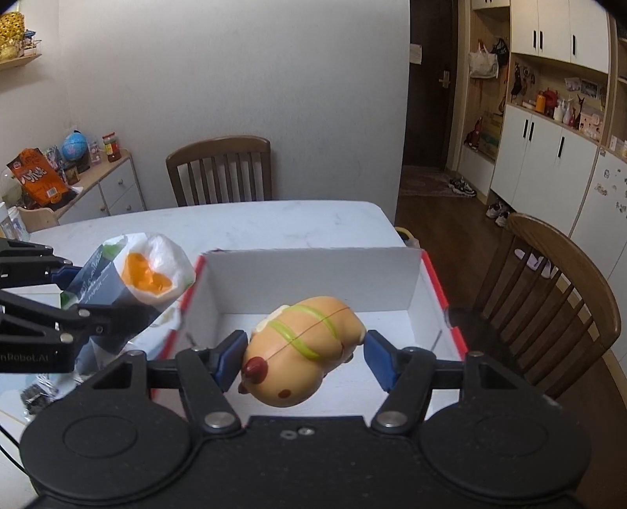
I want to know how far the spot at pixel [357, 170] is from the spot at pixel [241, 441]. Report lengths in m. Digits only.
Answer: 1.35
I want to know how far the spot at pixel [490, 164] is from the spot at pixel [498, 234]. Report lengths in m. Digits only.
Answer: 0.67
I want to know how far the spot at pixel [510, 126] is from the spot at pixel [153, 69]. Report lengths in m. Digits only.
Answer: 2.41
distance from camera to the spot at pixel [153, 69] (m)? Digits only.
Answer: 0.90
